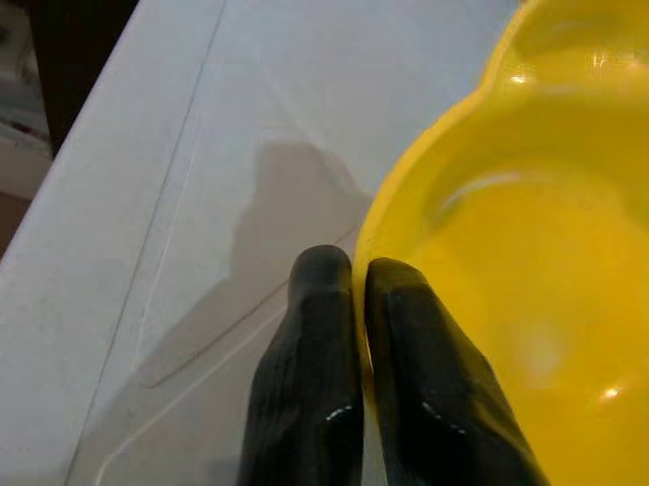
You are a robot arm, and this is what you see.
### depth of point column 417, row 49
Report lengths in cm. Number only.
25.0

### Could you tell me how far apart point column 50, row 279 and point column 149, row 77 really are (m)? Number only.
0.083

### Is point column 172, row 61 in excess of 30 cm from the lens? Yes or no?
no

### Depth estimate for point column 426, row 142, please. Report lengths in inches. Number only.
3.8

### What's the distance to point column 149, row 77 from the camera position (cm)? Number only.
15.1

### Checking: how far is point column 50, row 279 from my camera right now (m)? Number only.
0.109

